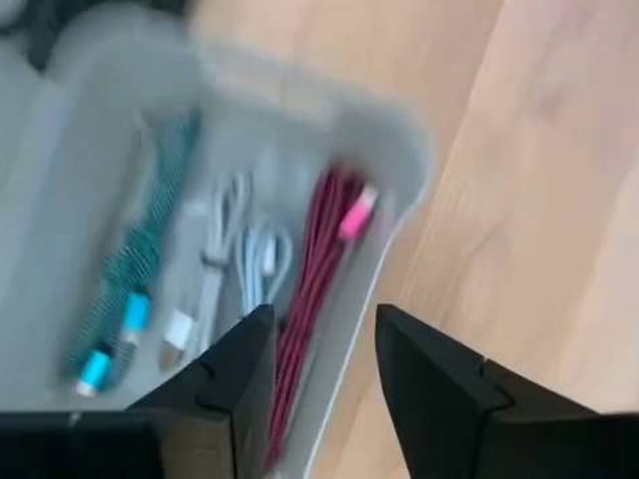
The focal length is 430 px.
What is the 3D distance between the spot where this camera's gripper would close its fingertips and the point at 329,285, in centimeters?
11.1

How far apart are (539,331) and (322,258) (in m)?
0.12

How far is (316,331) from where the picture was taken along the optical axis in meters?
0.22

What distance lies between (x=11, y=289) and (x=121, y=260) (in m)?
0.06

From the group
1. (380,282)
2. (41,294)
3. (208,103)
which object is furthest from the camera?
(380,282)

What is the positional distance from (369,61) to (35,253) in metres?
0.18

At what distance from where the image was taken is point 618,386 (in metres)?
0.24

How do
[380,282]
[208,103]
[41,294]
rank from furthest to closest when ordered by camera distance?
[380,282]
[208,103]
[41,294]

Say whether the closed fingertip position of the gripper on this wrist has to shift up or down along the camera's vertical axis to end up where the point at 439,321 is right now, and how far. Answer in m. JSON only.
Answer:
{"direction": "down", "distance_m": 0.023}

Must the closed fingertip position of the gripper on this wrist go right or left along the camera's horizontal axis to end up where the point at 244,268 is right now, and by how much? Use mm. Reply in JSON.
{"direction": "left", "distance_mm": 39}

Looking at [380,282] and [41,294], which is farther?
[380,282]

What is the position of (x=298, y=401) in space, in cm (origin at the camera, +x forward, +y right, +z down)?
(22.7, -1.1, 8.6)

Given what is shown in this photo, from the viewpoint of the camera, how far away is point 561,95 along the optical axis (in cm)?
23.7

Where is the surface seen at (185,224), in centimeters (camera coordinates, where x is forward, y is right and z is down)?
(22.0, -7.0, -0.8)

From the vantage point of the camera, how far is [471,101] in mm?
234

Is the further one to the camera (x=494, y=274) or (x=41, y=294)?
(x=494, y=274)

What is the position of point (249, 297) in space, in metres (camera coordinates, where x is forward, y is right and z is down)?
(0.213, -0.035, 0.029)

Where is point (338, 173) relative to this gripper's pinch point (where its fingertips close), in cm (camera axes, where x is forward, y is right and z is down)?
(10.4, 0.8, -5.2)

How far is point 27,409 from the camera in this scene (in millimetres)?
191

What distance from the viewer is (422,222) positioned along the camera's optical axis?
23.3 centimetres

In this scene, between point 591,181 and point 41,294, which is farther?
point 591,181

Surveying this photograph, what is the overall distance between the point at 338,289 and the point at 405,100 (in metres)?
0.11

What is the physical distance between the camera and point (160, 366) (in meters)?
0.22

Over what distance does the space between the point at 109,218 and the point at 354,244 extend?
0.12 meters

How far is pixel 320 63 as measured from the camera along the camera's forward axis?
0.23 metres

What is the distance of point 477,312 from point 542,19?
158 millimetres

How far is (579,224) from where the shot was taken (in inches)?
9.33
